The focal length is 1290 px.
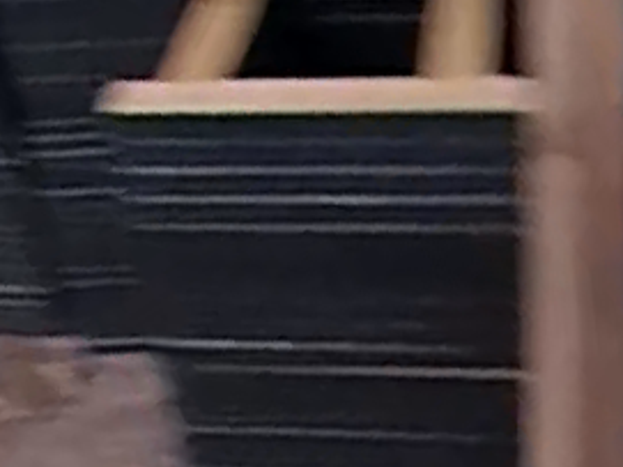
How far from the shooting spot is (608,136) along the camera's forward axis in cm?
52.4

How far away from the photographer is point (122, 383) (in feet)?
4.100

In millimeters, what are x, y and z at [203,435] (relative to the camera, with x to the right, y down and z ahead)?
(-55, 104, 670)

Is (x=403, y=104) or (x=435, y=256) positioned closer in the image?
(x=403, y=104)

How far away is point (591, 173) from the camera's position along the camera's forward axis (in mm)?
531

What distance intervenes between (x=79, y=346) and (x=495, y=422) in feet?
2.408

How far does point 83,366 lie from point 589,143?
2.796 feet

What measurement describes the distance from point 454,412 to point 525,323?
83 millimetres

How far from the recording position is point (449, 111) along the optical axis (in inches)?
21.18

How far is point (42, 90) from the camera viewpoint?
1109 mm

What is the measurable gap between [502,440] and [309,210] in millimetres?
168

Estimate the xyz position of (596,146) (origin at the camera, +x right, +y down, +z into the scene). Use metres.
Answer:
(0.116, -0.036, 0.523)

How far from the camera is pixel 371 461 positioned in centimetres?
68.3

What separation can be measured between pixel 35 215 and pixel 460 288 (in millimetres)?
723

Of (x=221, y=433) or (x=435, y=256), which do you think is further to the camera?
(x=221, y=433)

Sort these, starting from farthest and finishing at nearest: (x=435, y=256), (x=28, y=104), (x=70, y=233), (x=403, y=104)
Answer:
(x=70, y=233) > (x=28, y=104) > (x=435, y=256) > (x=403, y=104)

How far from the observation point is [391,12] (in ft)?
2.427

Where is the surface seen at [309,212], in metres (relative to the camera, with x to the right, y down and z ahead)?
(-0.001, -0.009, 0.588)

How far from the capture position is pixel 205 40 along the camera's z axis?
24.44 inches

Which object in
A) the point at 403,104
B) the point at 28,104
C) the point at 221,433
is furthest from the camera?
the point at 28,104

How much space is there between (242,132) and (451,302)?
0.441 ft

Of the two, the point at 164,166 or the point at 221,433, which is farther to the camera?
the point at 221,433

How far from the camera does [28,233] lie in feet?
4.190
